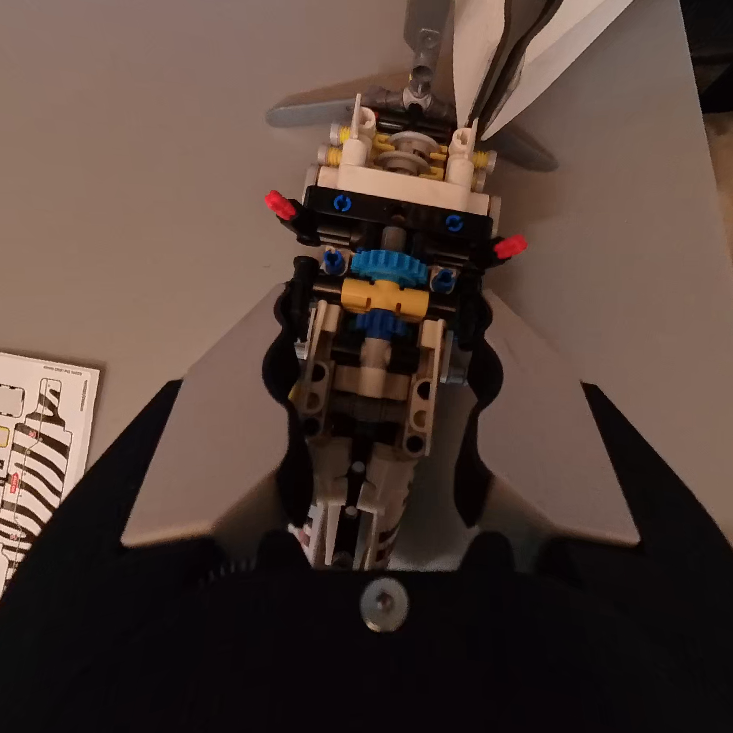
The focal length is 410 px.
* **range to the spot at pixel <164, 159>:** 16.9 cm
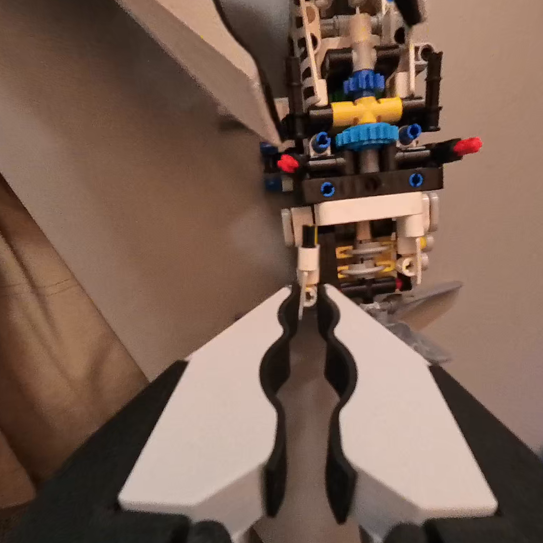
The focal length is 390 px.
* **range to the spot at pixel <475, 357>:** 20.2 cm
